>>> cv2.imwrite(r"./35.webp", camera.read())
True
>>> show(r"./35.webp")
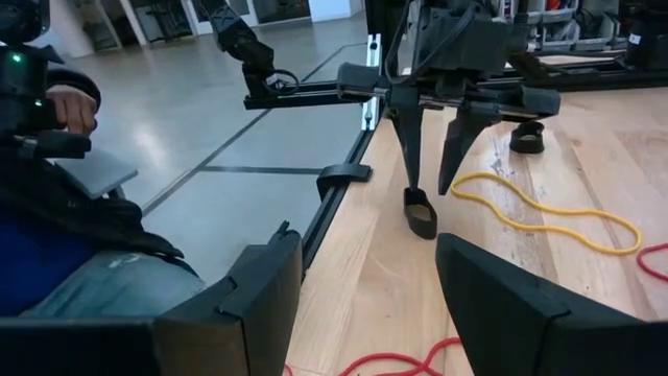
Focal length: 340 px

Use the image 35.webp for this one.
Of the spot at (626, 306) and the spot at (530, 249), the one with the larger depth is the spot at (530, 249).
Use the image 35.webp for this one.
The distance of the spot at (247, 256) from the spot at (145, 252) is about 49 cm.
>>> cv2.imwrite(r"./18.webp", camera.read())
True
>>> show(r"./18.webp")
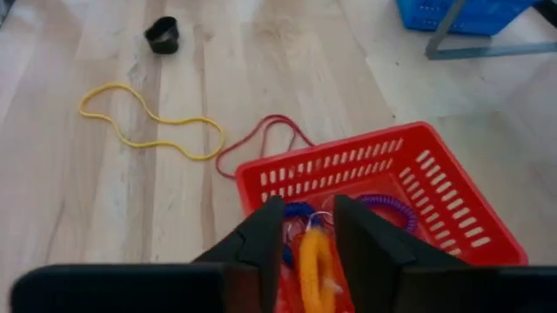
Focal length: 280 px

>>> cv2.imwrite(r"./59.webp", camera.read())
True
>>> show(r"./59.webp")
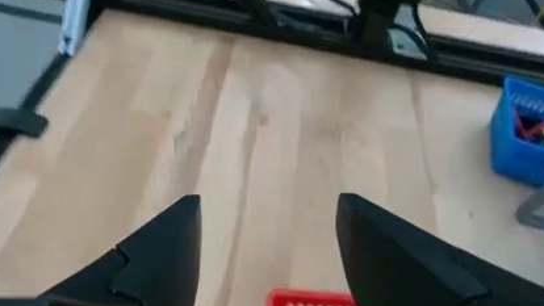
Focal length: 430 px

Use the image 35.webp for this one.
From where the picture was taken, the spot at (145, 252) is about 62 cm away.
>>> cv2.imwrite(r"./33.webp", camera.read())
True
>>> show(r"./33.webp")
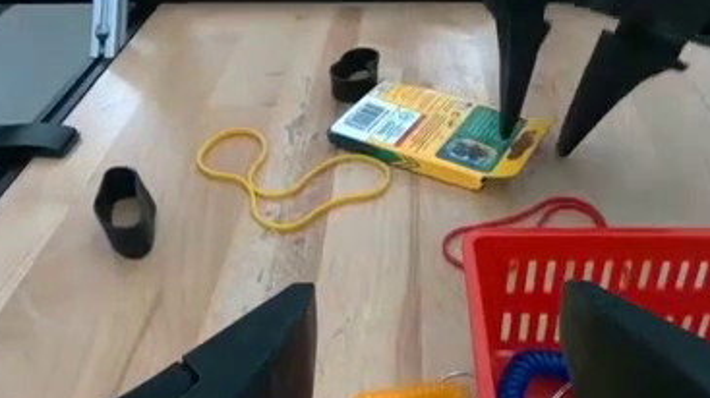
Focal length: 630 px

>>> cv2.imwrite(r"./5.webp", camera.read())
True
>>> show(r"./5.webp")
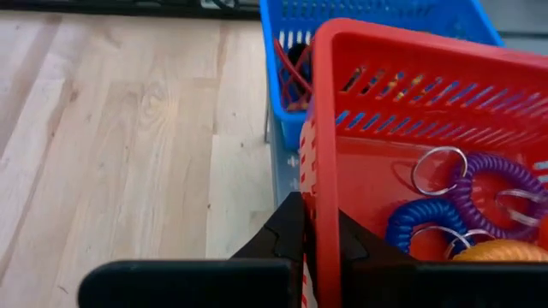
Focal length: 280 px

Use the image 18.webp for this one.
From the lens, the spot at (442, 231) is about 22 cm away.
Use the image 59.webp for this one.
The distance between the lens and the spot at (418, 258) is 7 cm.
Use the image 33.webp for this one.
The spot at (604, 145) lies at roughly 37 cm from the camera.
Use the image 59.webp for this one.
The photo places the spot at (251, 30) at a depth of 57 cm.
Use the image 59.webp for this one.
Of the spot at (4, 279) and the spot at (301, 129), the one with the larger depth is the spot at (301, 129).
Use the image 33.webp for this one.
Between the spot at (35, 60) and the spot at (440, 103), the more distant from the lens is the spot at (35, 60).
